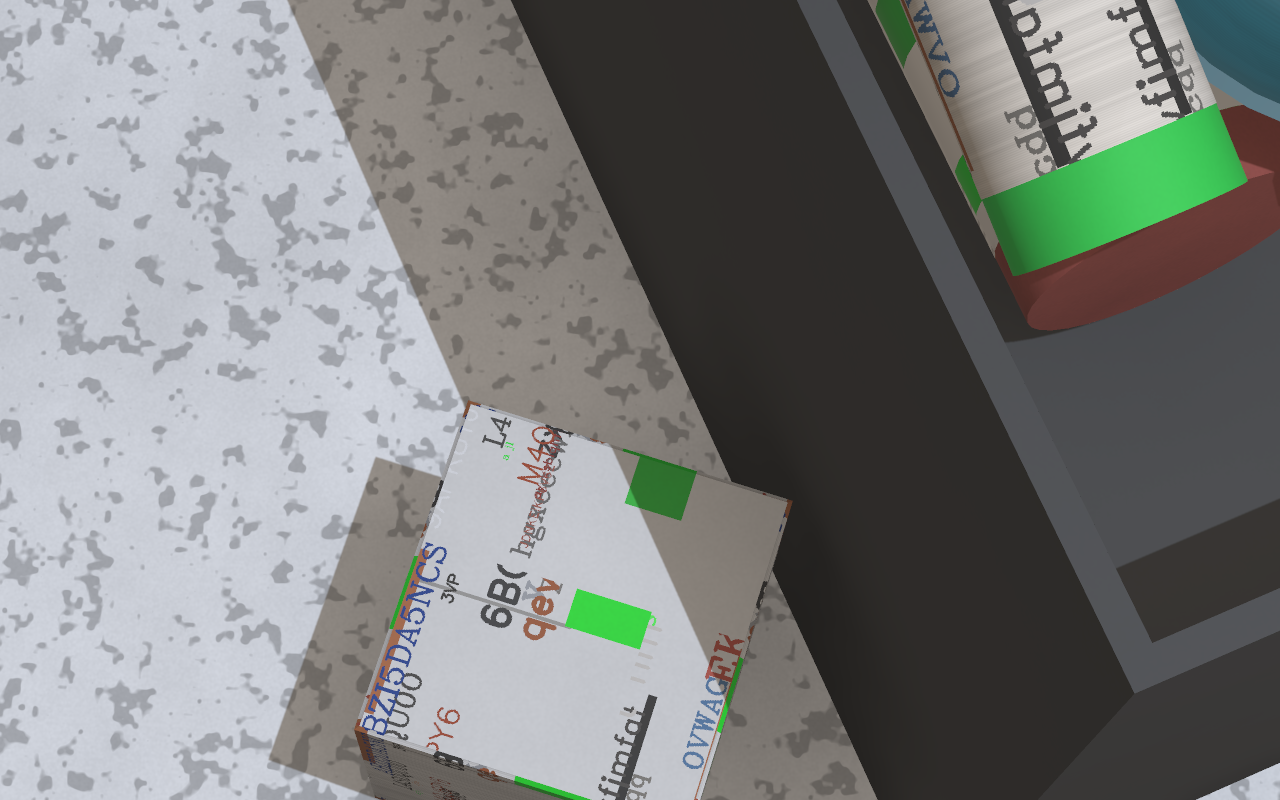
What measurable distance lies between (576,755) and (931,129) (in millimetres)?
163

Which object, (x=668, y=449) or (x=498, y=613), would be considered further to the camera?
(x=668, y=449)

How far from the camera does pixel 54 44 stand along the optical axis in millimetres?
659

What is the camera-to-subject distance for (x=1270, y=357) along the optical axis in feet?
2.11

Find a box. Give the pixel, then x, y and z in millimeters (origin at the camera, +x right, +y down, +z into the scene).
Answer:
(567, 623), at (-13, 40, 551)

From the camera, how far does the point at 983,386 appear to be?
41.2 centimetres

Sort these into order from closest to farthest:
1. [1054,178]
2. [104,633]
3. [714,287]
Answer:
1. [1054,178]
2. [714,287]
3. [104,633]

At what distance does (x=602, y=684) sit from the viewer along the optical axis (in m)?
0.55

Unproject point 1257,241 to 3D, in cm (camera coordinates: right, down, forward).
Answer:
(12.8, -3.3, 63.7)

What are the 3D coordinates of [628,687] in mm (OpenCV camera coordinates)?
(-2, 51, 548)

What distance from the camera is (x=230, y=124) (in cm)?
65.5

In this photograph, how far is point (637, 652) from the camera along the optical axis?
54.9cm

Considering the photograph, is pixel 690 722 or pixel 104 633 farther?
pixel 104 633

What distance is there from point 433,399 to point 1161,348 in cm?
15.3

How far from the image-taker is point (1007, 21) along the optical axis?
20.87 inches

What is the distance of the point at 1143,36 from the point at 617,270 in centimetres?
15.3

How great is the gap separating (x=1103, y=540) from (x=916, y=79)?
10.2 centimetres

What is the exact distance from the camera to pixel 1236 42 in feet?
1.90
